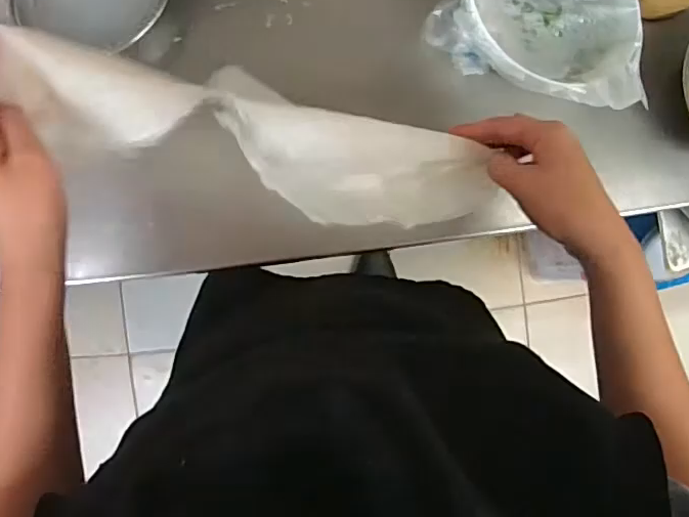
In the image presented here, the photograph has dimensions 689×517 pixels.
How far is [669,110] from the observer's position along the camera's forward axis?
582 millimetres

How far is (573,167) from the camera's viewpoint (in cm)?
40.3

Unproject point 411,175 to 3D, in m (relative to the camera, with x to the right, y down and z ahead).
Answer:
(0.049, -0.060, 0.459)

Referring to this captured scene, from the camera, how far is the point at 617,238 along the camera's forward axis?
0.382 meters

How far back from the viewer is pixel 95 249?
53.0 cm

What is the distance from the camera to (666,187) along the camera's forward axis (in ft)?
1.859

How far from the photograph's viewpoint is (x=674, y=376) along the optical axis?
370 mm

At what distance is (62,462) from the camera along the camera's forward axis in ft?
1.114

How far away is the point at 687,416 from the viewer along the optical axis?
1.196 ft

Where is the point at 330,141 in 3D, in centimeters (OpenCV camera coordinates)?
(-0.9, -8.1, 43.7)

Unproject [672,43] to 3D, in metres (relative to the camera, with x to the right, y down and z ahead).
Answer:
(0.357, -0.221, 0.582)

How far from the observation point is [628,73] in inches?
19.22
